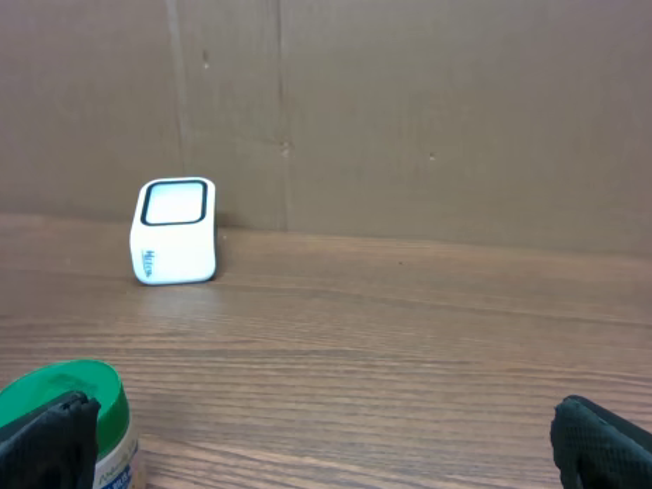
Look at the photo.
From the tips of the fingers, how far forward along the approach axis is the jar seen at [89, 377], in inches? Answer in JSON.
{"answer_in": 5.1}
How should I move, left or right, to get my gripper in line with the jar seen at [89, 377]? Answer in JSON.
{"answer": "left"}
